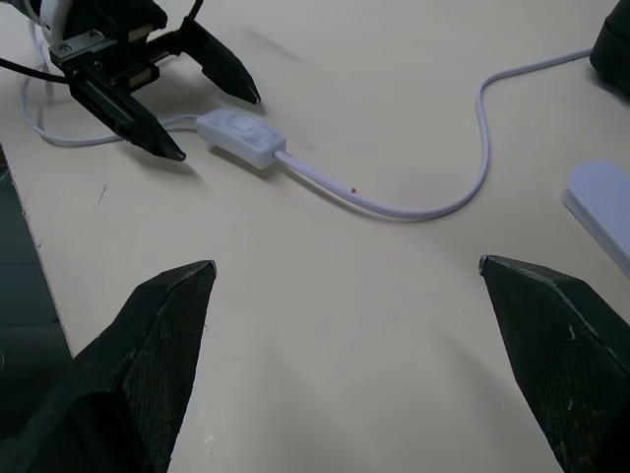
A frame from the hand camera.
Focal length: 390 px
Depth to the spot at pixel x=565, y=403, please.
6.8 cm.
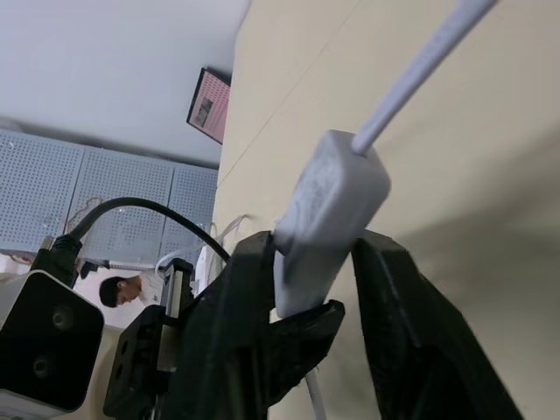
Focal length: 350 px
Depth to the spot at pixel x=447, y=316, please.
6.4 cm.
